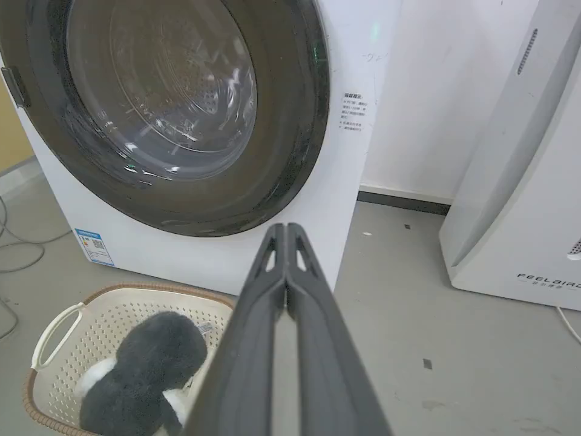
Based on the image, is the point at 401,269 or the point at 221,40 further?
the point at 401,269

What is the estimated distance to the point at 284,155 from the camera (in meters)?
0.401

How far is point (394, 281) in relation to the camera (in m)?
0.783

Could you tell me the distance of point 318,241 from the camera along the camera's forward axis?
0.521 m

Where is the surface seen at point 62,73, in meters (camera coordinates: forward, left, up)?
(0.431, 0.348, 0.220)

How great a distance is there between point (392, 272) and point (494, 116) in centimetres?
43.4

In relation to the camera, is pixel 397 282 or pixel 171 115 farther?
pixel 397 282

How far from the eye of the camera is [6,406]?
489 mm

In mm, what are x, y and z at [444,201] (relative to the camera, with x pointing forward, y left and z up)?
(974, -496, 54)

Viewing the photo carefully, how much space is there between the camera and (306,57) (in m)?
0.324

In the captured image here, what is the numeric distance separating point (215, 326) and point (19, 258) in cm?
63.7

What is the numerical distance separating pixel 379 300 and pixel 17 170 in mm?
1293

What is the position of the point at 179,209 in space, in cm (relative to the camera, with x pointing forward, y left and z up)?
(50.0, 18.8, 1.5)

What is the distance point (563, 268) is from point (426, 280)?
278 mm

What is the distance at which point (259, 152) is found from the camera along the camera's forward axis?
421mm

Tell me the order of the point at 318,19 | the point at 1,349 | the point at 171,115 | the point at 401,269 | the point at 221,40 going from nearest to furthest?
the point at 318,19 < the point at 221,40 < the point at 171,115 < the point at 1,349 < the point at 401,269

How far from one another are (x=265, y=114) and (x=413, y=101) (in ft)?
1.970

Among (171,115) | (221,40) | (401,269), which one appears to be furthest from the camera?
(401,269)

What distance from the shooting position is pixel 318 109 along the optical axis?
0.349 m

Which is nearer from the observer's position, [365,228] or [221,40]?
[221,40]

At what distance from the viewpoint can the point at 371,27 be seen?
32.0 centimetres

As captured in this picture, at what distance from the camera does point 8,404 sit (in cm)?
49.0

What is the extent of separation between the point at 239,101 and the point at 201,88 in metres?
0.065
